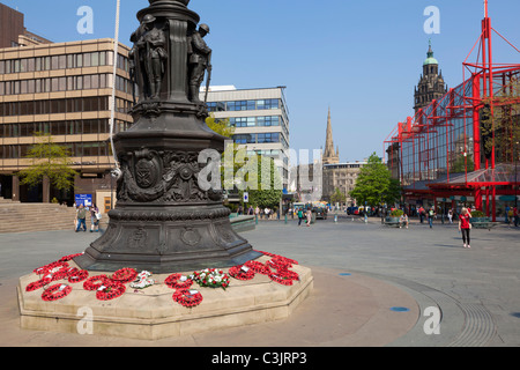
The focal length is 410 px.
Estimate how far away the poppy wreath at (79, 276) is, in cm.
716.4
